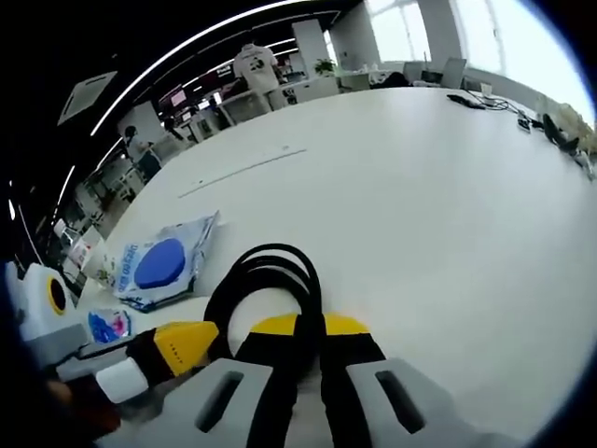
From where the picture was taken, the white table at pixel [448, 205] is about 16 centimetres away.
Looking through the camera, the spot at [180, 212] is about 31 centimetres away.
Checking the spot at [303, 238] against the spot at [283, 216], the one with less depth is the spot at [303, 238].
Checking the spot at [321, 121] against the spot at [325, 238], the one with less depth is the spot at [325, 238].
